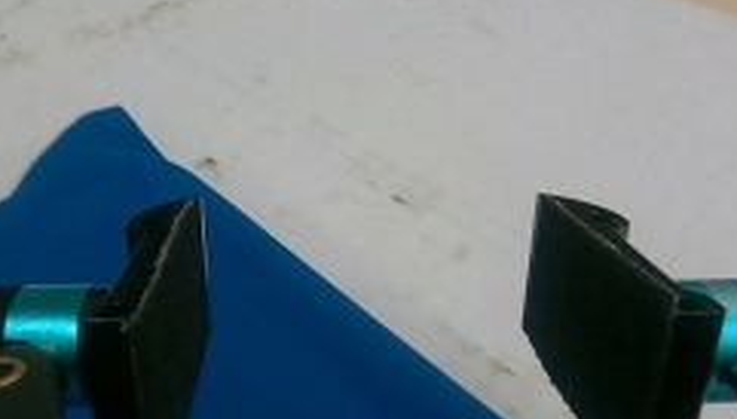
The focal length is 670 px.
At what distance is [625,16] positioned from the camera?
343 mm

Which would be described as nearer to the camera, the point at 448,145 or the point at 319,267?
the point at 319,267

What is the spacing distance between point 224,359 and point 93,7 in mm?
231

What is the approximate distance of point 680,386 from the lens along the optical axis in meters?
0.080

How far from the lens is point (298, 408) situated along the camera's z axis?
179 mm

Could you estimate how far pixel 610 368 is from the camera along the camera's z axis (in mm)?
90

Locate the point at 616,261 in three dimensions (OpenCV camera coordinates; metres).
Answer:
(0.032, 0.007, 0.089)

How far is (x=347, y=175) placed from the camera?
255 millimetres

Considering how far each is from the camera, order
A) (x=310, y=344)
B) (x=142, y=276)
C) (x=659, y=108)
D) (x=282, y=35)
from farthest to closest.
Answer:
1. (x=282, y=35)
2. (x=659, y=108)
3. (x=310, y=344)
4. (x=142, y=276)

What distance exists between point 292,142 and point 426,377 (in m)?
0.118

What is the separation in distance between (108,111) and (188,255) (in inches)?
7.59

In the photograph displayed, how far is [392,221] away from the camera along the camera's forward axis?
0.239 meters

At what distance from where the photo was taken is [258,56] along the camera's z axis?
310 millimetres

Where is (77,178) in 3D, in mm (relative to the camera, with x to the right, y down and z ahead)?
(-106, -11, 234)

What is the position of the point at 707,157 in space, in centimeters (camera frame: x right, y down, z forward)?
(12.9, -1.9, 27.0)

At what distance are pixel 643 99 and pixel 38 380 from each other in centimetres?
28.1

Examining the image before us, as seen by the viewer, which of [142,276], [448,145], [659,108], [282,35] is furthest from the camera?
[282,35]

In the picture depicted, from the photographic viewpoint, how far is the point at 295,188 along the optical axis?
0.249 metres

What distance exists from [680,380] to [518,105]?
0.722 ft

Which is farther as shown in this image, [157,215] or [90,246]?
[90,246]

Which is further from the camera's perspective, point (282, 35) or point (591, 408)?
point (282, 35)

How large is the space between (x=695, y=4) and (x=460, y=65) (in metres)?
0.133

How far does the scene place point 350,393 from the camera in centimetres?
18.3
